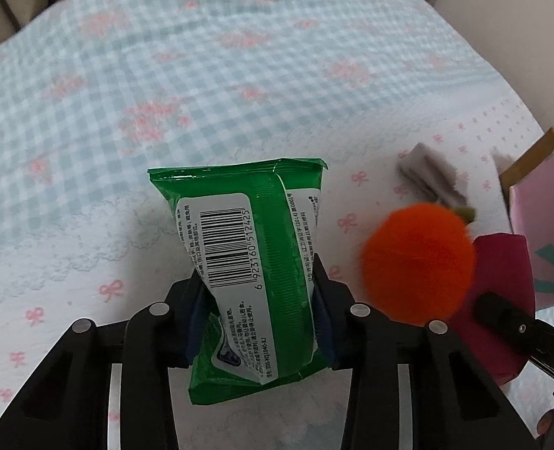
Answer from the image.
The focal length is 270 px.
Work out how far point [83, 164] is from the camera's viewpoint. (in meters) Number only. Answer: 0.146
Which one's further back, point [293, 131] or point [339, 322]? Answer: point [293, 131]
From where this photo was taken, how far away is point [237, 279] (meters)? Number only. Answer: 0.090
the depth at point [199, 309] (meters)? Number only. Answer: 0.083
Estimate how far from the lens point [191, 3] is. (in meters) Number only. Answer: 0.220
What's the camera depth reading for point [403, 147] (meters)? Number only. Answer: 0.218
